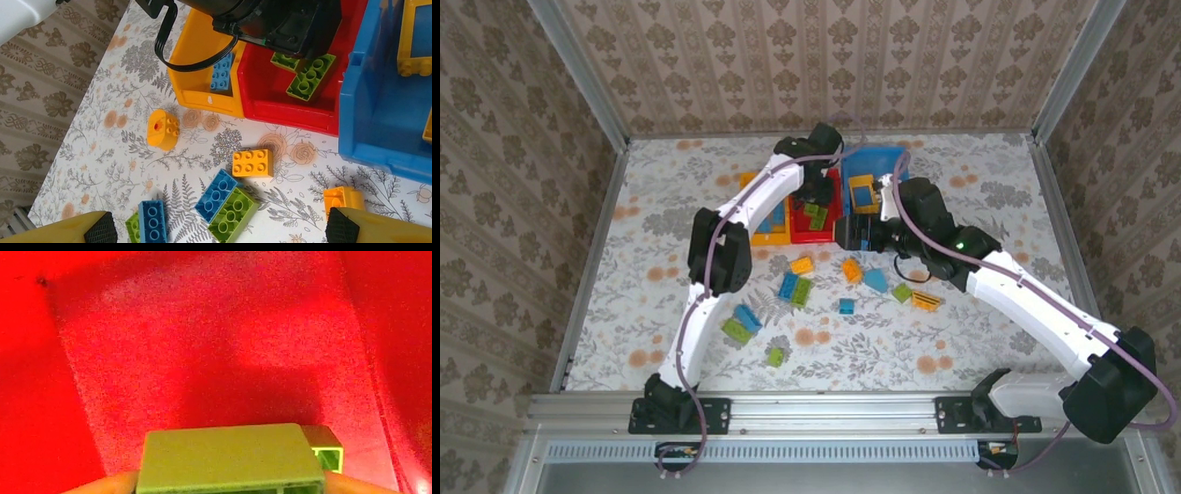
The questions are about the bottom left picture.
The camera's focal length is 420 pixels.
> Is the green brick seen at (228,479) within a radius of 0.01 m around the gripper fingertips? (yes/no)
No.
